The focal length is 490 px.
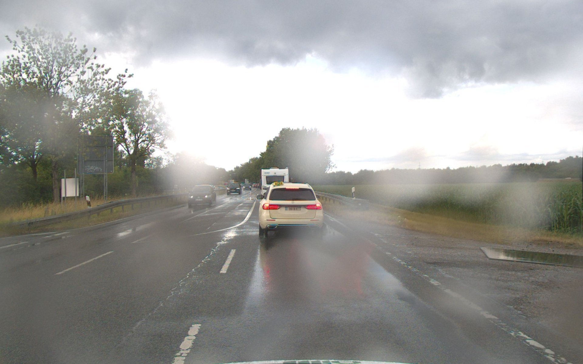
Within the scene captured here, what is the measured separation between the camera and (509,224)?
21111 mm

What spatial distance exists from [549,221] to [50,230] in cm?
1921

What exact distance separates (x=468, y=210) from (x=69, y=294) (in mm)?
24027

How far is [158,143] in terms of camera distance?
4803cm

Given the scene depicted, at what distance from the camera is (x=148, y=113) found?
49.7 metres

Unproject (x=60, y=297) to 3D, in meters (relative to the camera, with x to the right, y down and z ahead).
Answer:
(-3.17, 1.52, 6.60)

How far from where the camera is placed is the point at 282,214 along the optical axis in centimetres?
1310

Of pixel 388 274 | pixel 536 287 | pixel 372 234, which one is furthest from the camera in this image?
pixel 372 234

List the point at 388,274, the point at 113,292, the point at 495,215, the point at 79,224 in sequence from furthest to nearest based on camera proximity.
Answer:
the point at 495,215
the point at 79,224
the point at 388,274
the point at 113,292

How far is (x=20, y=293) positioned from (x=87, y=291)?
0.91m

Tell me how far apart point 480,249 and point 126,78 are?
97.7 feet

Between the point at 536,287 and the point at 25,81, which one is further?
the point at 25,81

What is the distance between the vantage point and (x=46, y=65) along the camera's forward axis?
107ft

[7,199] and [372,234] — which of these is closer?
[372,234]

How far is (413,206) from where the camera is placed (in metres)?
36.6

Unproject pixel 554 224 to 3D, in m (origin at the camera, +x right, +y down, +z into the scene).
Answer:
(9.79, 1.64, 18.59)

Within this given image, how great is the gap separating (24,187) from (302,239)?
1795 inches

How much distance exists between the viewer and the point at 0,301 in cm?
652

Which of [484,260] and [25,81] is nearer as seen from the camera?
[484,260]

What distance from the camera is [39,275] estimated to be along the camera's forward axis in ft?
27.8

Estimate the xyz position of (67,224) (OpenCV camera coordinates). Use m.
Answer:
(-8.96, 1.72, 19.25)

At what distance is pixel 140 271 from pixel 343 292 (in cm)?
382

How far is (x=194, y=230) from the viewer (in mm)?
16068
